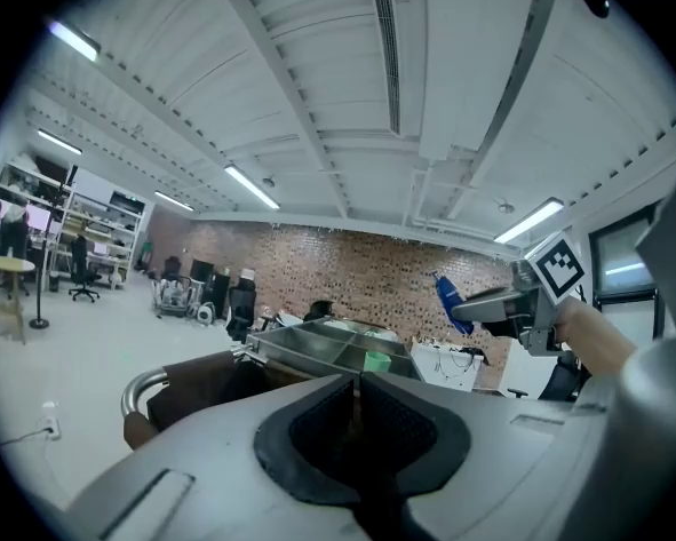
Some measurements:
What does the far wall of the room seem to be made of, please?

The far wall seems to be made of brick.

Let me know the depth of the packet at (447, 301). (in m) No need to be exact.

Close to 0.2 m.

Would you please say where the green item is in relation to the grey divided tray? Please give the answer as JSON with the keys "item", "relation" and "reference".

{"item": "green item", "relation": "in", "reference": "grey divided tray"}

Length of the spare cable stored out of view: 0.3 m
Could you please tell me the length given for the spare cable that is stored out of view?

The spare cable's given length is 0.3 m.

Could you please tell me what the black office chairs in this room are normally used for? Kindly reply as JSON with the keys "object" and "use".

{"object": "office chair", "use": "sitting on, usually while working at a desk"}

